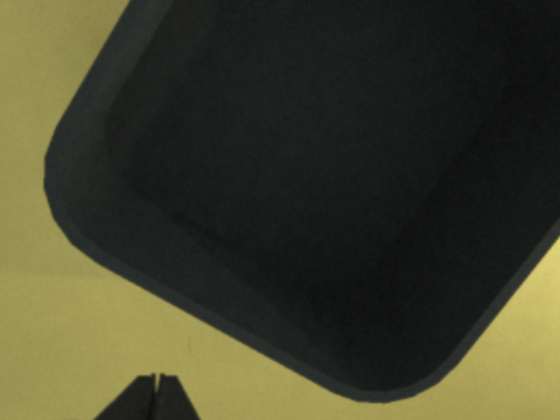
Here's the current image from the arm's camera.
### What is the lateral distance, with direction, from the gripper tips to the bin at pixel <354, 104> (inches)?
right by 2.4 in

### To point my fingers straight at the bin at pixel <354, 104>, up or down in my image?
up

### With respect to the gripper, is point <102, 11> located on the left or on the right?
left

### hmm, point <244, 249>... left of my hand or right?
right

